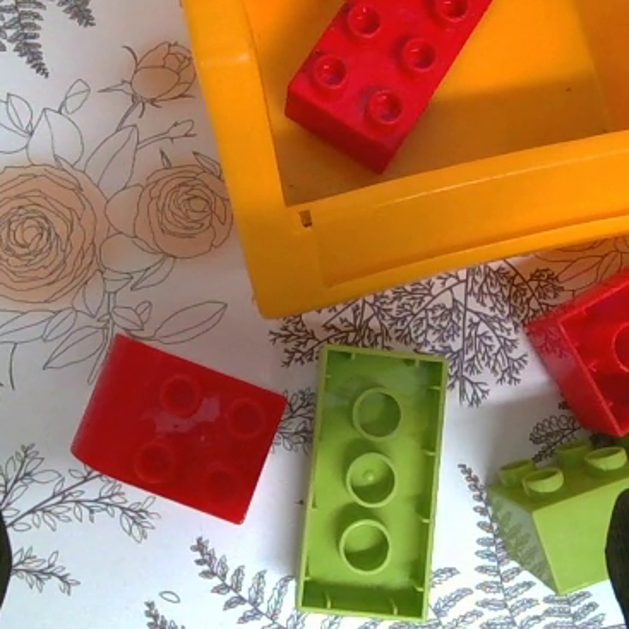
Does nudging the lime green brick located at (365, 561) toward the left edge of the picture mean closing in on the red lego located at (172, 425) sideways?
yes
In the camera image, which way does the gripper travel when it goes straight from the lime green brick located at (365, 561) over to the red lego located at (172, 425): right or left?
left
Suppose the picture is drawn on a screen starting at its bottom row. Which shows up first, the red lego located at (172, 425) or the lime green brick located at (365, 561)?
the lime green brick
